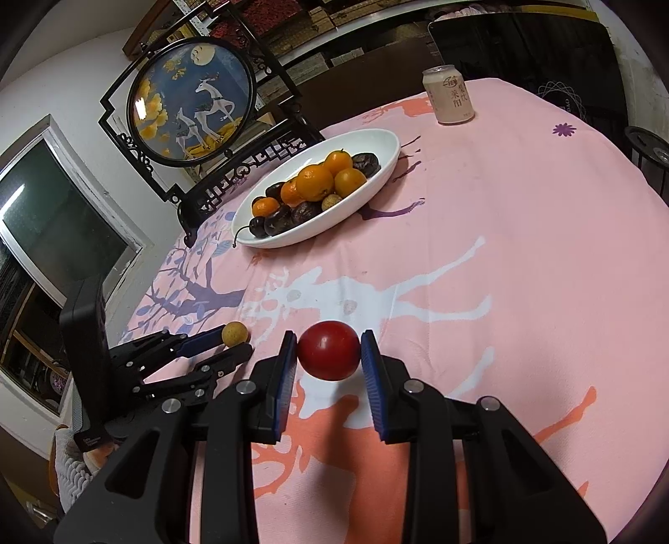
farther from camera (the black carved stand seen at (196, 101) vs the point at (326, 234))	The black carved stand seen at (196, 101)
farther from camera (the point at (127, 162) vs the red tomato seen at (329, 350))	The point at (127, 162)
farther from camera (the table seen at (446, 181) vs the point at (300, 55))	The point at (300, 55)
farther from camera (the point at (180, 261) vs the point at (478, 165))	The point at (180, 261)
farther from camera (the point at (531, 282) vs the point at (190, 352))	The point at (190, 352)
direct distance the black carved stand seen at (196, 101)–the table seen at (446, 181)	51.4 cm
